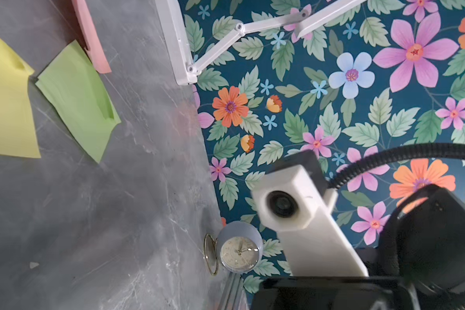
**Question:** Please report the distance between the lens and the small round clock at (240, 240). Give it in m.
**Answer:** 0.466 m

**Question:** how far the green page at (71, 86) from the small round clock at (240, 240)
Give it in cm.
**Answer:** 34.0 cm

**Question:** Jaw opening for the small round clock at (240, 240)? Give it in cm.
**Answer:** 8.4 cm

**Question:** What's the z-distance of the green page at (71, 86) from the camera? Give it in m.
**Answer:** 0.218 m

